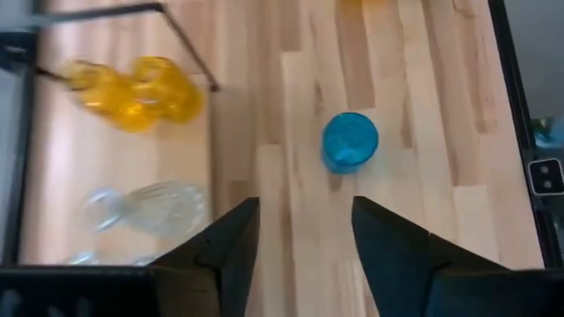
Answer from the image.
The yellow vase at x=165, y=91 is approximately 56 mm in width.
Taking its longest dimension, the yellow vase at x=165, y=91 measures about 99 mm.
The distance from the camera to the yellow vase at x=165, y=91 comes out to 313 mm.
